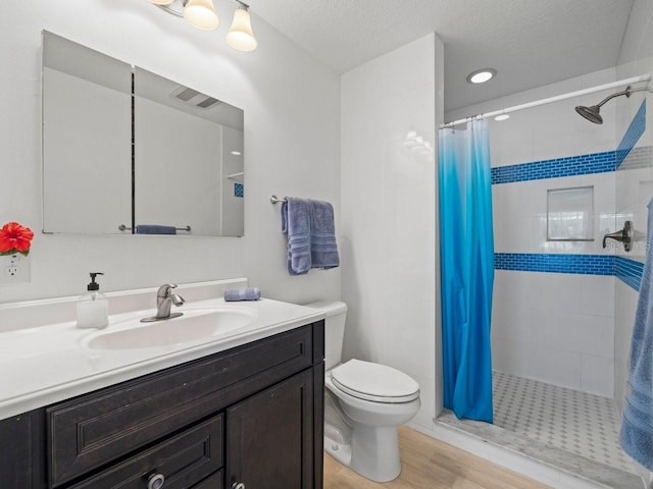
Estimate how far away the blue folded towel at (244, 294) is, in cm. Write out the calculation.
Edges: (223, 295), (261, 294)
Actual size ≈ 16.7 cm
Size in the image = sqrt((261 - 223)^2 + (295 - 294)^2) = 38 px
Focal length ≈ 300 px
Depth = focal length * actual size / size in the image = 300 * 16.7 / 38 = 131.8 cm
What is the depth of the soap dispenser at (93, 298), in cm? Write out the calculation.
Edges: (92, 272), (92, 328)
Actual size ≈ 17.7 cm
Size in the image = 328 - 272 = 56 px
Depth = focal length * actual size / size in the image = 300 * 17.7 / 56 = 94.8 cm
